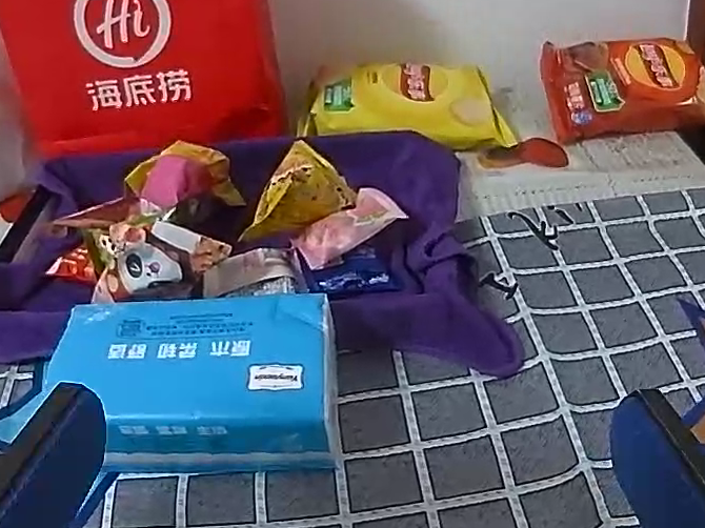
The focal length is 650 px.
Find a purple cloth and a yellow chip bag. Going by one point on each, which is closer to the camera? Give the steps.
Purple cloth: at (0, 318), depth ~ 37.7 cm
Yellow chip bag: at (410, 102), depth ~ 56.9 cm
Compare the depths: 37.7 < 56.9
Closer to the camera: purple cloth
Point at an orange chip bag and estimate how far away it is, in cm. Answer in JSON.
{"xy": [637, 86], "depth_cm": 57.6}
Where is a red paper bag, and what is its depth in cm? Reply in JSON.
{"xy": [132, 2], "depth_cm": 47.7}
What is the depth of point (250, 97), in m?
0.53
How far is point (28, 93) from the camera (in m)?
0.52
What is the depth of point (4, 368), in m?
0.39
